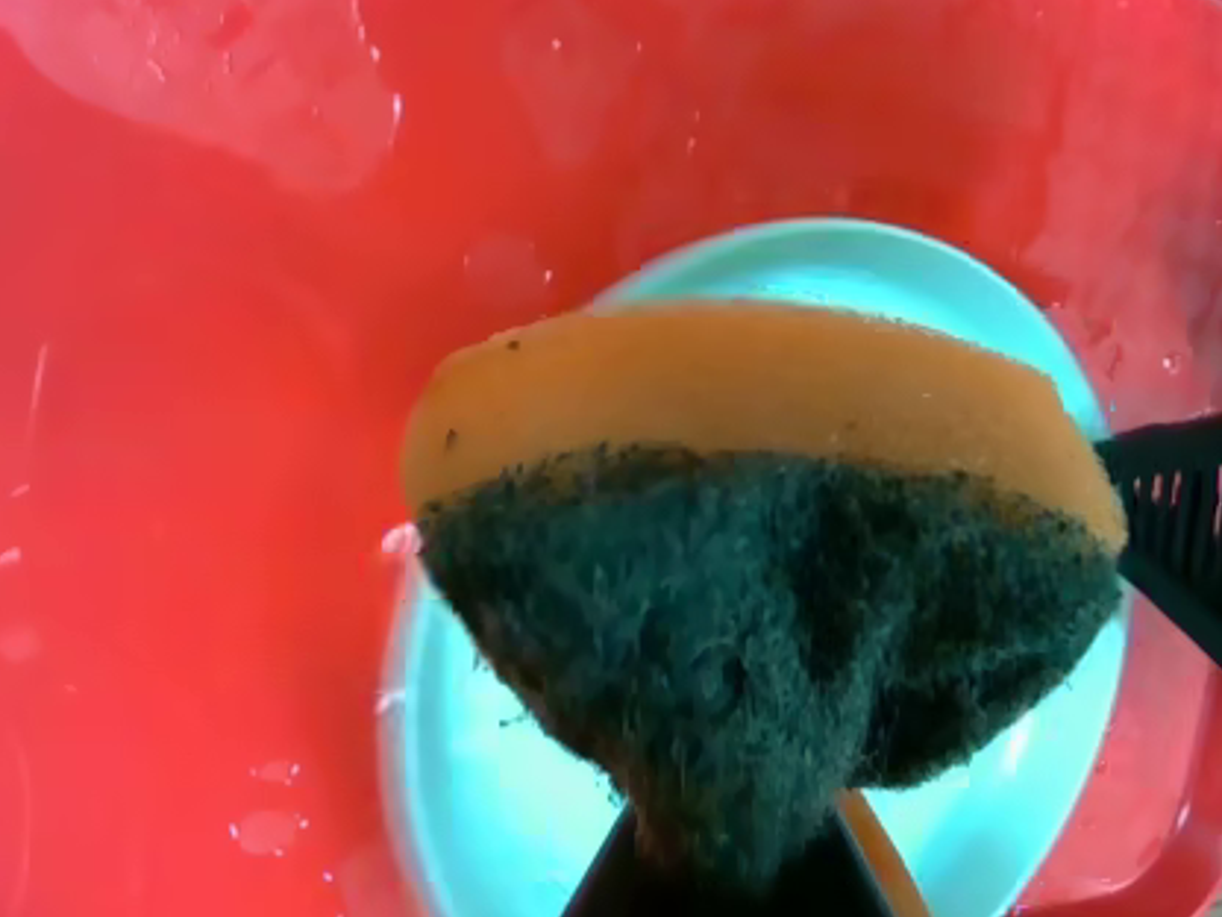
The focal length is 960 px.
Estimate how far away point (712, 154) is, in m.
0.198
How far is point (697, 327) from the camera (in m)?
0.079
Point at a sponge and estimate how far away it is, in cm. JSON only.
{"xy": [765, 501], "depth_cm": 7.0}
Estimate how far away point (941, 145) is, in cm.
22.6
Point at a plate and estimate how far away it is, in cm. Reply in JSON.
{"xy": [503, 806], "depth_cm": 19.1}
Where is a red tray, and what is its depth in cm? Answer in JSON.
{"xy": [210, 171], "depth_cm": 15.4}
